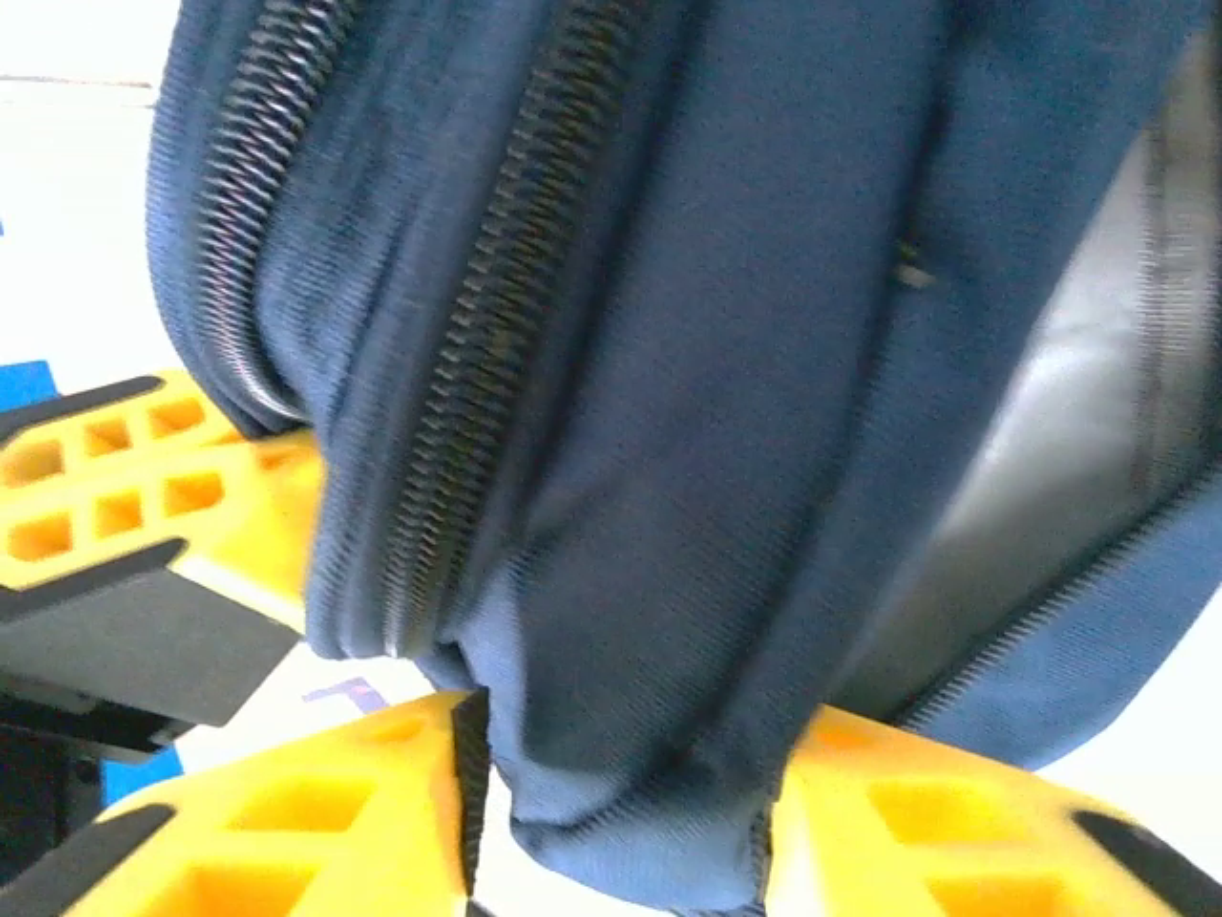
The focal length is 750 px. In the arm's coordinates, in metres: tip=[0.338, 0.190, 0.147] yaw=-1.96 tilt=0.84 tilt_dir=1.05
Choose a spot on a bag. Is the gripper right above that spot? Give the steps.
Bag: pixel (642, 304)
Going straight down, the gripper lands at: (618, 727)
Gap right in the picture ≈ 0.003 m
Gap up in the picture ≈ 0.053 m
Picture right, in the arm's axes = (cos(yaw), sin(yaw)) = (cos(-1.96), sin(-1.96)) = (-0.379, -0.925)
Picture up, in the arm's axes = (-sin(yaw), cos(yaw)) = (0.925, -0.379)
Move = gap right × picture right + gap up × picture up = 0.003 × (-0.379, -0.925) + 0.053 × (0.925, -0.379) = (0.048, -0.023) m
New position = tip + move = (0.338, 0.190) + (0.048, -0.023) = (0.386, 0.167) m
Length of the move = √(0.048² + (-0.023)²) = 0.053 m
Lined up (within 0.02 m)? 0.053 ≥ 0.02, so no
